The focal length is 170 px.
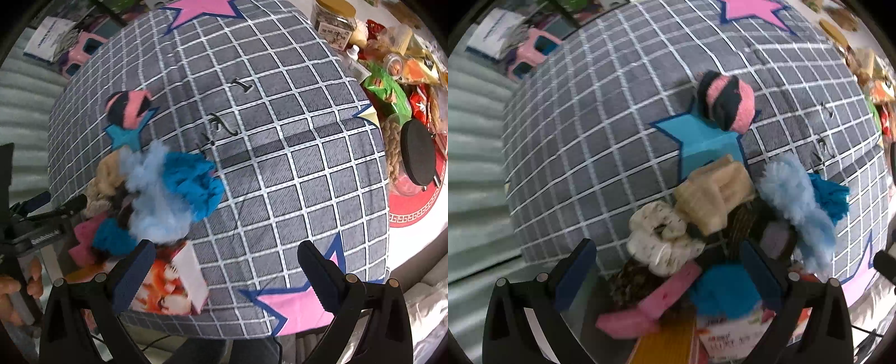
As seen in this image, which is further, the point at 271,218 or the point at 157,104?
the point at 157,104

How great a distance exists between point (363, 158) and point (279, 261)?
0.183m

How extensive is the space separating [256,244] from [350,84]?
26.9cm

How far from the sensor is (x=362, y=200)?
7.07 inches

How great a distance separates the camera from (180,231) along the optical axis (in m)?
0.180

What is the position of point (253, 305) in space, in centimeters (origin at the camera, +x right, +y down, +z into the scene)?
(4.3, 17.3, 22.0)

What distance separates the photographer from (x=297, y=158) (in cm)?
19.7

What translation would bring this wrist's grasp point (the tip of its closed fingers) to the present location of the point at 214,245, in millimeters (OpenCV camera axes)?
(-16, 38, 102)

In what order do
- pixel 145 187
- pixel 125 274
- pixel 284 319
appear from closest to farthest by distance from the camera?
pixel 125 274, pixel 145 187, pixel 284 319

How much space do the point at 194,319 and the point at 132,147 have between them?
1.040 ft

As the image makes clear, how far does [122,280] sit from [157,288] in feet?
0.478

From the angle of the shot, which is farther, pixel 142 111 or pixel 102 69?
pixel 102 69

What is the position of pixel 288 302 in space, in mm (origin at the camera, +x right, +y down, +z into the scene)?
(95, 166, 208)

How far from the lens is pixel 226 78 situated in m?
0.208

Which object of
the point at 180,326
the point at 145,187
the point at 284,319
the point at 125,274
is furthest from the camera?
the point at 180,326

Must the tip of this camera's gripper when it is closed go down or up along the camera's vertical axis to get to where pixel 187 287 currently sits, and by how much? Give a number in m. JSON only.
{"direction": "down", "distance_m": 0.081}

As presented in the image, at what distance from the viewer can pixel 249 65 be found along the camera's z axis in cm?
19.9

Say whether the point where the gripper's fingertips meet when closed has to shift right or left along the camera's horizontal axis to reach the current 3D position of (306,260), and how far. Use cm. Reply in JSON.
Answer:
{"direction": "right", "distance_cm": 4.8}

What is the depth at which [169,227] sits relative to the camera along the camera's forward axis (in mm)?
174

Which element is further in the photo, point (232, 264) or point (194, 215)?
point (232, 264)

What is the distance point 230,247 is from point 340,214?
155 millimetres

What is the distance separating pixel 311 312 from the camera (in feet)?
0.654

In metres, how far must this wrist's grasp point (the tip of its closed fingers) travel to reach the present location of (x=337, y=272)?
0.083

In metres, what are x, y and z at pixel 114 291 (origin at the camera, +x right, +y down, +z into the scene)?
(-0.051, 0.046, 0.057)

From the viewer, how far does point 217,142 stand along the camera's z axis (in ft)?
0.714

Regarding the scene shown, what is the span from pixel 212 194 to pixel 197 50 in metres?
0.238

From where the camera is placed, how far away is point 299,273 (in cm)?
20.6
